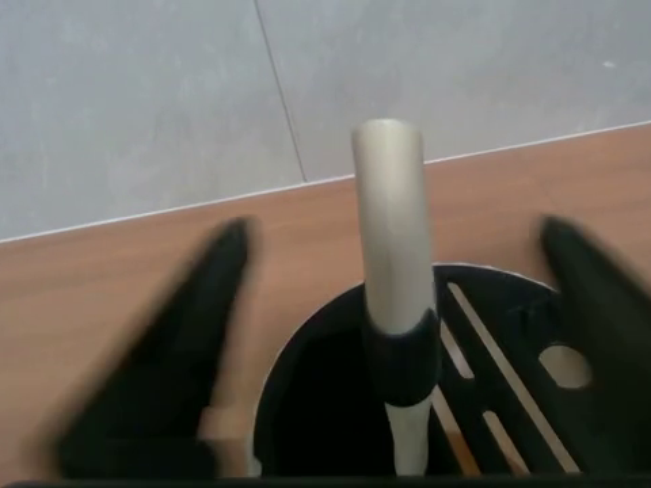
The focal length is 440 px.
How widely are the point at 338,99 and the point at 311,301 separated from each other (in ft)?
1.022

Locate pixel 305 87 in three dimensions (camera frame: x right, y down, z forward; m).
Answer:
(-0.026, -0.219, 0.623)

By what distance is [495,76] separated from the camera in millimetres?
620

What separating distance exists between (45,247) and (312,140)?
1.370 ft

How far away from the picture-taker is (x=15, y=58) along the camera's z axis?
585mm

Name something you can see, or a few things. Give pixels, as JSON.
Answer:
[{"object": "cream handle", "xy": [387, 232]}, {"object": "holder", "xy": [502, 311]}]

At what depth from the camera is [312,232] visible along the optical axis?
0.591 metres

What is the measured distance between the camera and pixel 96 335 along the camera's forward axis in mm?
501

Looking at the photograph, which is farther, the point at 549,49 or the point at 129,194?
the point at 129,194

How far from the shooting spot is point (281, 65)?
60.3cm

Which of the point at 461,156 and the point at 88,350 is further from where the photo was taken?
the point at 461,156

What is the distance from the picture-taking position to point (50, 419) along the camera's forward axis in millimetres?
421

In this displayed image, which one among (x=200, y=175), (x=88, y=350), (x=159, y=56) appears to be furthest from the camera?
(x=200, y=175)

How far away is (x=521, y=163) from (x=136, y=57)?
562 millimetres

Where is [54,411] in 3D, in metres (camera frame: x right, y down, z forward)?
(-0.254, 0.158, 0.430)

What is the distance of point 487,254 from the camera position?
19.86 inches

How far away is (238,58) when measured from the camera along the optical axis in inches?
23.43

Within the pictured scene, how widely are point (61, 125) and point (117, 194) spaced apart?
0.123m
